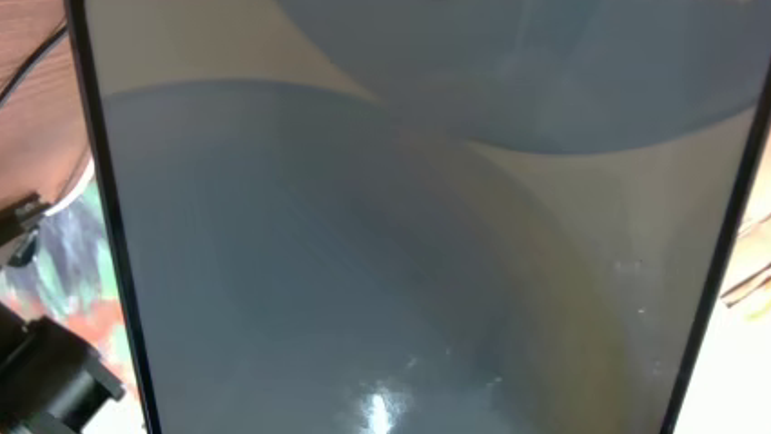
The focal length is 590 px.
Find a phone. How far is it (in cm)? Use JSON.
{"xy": [427, 138], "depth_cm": 6.7}
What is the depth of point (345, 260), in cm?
7.4
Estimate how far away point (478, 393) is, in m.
0.08
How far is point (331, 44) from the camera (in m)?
0.06
